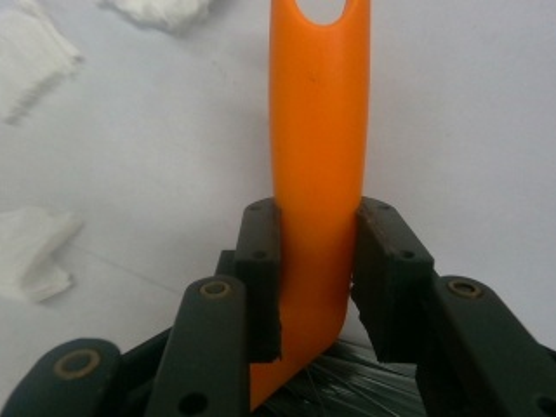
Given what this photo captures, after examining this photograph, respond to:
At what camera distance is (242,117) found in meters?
0.146

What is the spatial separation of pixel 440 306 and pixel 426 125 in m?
0.094

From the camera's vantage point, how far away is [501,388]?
1.89 inches

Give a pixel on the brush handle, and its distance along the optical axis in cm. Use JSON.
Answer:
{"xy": [318, 162], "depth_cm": 8.6}

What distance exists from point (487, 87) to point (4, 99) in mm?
187

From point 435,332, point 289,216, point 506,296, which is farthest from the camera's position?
point 506,296

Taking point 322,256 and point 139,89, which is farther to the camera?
point 139,89

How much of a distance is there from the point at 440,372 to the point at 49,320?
0.138 meters

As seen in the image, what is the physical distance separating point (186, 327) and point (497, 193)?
0.413 ft

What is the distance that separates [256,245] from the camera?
80 mm

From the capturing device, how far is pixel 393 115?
0.468ft

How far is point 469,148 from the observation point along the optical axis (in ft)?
0.460

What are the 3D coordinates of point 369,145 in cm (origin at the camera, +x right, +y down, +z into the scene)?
(3.5, -2.4, 14.2)

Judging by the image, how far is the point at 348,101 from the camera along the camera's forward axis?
0.273 feet

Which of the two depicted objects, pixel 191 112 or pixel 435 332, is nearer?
pixel 435 332

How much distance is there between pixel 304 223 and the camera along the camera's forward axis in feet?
0.299

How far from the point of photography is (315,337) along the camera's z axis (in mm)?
103

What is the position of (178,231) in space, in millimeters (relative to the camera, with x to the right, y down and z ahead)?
(-38, 9, 143)
